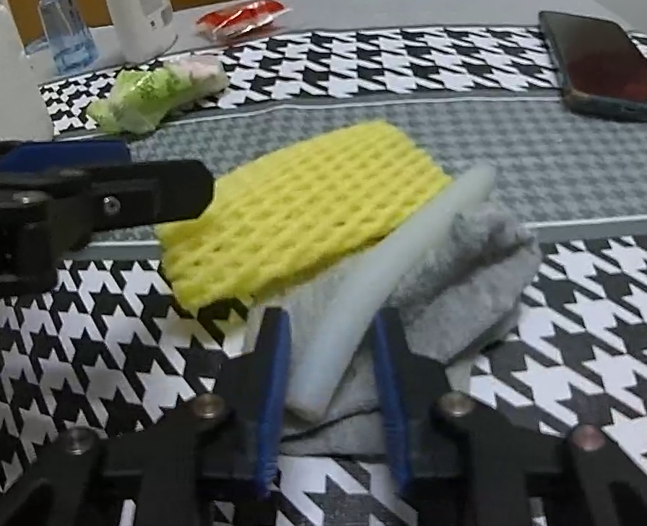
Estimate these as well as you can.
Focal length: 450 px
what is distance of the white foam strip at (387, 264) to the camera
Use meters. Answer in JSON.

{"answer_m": 0.124}

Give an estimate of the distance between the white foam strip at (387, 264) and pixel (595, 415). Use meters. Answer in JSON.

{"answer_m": 0.080}

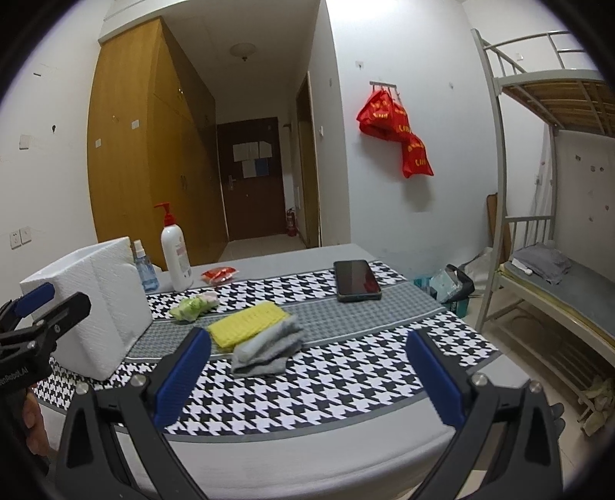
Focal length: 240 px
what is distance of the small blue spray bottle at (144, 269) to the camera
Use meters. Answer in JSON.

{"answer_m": 0.471}

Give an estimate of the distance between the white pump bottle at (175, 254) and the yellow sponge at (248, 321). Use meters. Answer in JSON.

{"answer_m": 0.253}

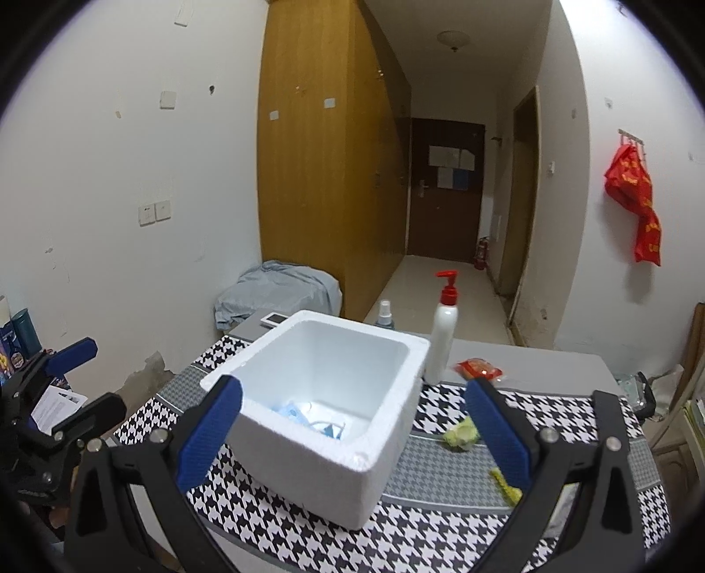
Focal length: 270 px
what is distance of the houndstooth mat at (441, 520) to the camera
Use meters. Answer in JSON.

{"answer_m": 0.222}

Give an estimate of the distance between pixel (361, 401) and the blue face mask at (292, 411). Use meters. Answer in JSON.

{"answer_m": 0.094}

